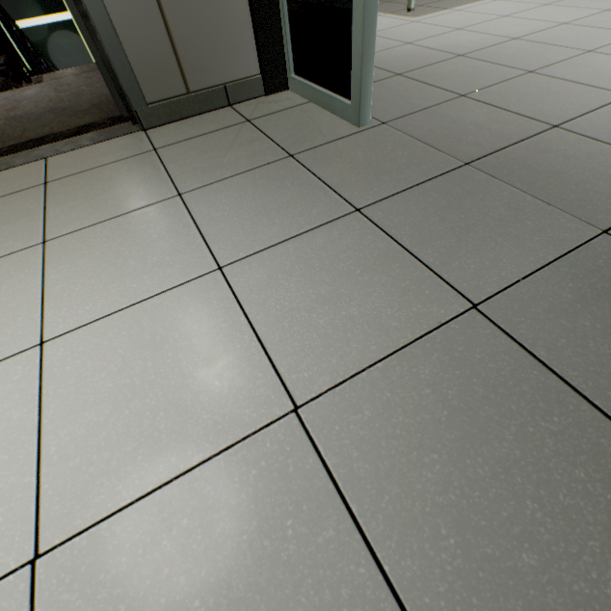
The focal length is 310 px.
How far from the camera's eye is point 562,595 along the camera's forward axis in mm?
439

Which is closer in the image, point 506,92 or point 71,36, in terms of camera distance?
point 506,92

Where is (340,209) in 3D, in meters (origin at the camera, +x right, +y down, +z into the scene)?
(0.12, -0.33, 1.06)

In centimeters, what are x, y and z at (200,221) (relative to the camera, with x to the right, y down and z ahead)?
(-37, -30, 110)

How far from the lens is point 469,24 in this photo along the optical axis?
8.13ft

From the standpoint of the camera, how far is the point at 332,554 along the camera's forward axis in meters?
0.49

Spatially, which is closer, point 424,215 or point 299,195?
point 424,215

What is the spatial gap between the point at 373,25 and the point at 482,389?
54.3 inches

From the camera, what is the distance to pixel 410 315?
762 millimetres

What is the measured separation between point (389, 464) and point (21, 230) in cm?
148

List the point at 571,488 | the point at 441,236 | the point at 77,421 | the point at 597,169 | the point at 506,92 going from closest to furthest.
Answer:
the point at 571,488 < the point at 77,421 < the point at 441,236 < the point at 597,169 < the point at 506,92

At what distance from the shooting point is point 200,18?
1.51 meters

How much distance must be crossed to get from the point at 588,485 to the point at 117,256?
1.28 metres

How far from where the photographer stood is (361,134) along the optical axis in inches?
55.7

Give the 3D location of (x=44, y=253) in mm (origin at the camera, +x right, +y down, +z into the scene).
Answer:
(-898, -178, 1058)

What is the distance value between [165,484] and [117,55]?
1.84 metres

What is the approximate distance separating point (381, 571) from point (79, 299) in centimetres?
99

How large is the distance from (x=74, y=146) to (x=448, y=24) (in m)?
2.96

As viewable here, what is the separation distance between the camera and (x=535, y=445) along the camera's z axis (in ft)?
1.84

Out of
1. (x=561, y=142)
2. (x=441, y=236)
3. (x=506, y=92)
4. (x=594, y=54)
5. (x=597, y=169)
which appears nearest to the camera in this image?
(x=441, y=236)

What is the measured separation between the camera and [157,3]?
4.60 feet

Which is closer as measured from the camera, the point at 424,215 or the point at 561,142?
the point at 424,215

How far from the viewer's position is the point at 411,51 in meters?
2.16
